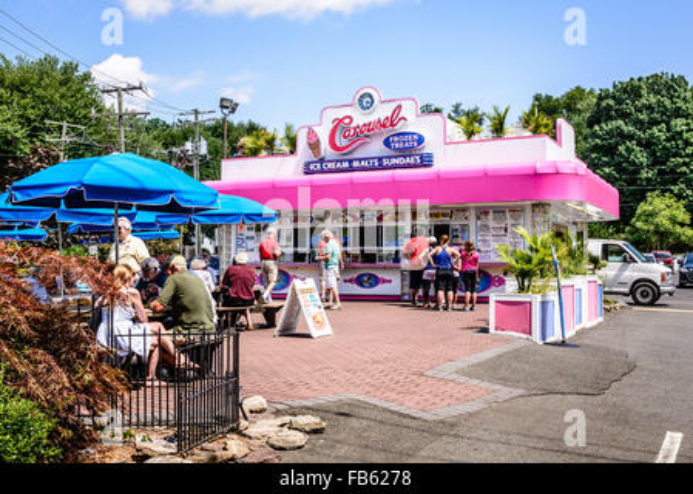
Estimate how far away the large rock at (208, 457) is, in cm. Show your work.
Edge pixels: (186, 457), (236, 456)
Physical size ≈ 38.2 cm
Size in pixels = √((236 - 186)² + (457 - 456)²) = 50 px
Focal length ≈ 630 px
Depth = focal length · physical size / size in pixels = 630 · 38.2 / 50 = 481.3 cm
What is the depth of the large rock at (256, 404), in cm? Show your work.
Edge pixels: (242, 404), (268, 404)
Physical size ≈ 26.1 cm
Size in pixels = 268 - 242 = 26 px
Depth = focal length · physical size / size in pixels = 630 · 26.1 / 26 = 632.4 cm
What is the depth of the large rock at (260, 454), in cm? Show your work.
Edge pixels: (238, 460), (281, 459)
Physical size ≈ 33.9 cm
Size in pixels = √((281 - 238)² + (460 - 459)²) = 43 px
Depth = focal length · physical size / size in pixels = 630 · 33.9 / 43 = 496.7 cm
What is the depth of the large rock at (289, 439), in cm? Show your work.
Edge pixels: (267, 438), (307, 441)
Physical size ≈ 33.1 cm
Size in pixels = √((307 - 267)² + (441 - 438)²) = 40 px
Depth = focal length · physical size / size in pixels = 630 · 33.1 / 40 = 521.3 cm
